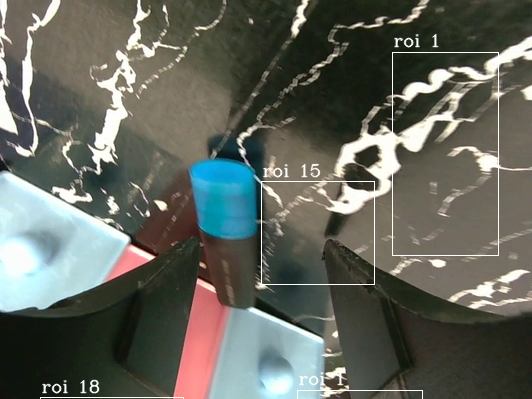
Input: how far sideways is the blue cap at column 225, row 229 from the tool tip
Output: That's 1.6 cm to the left.
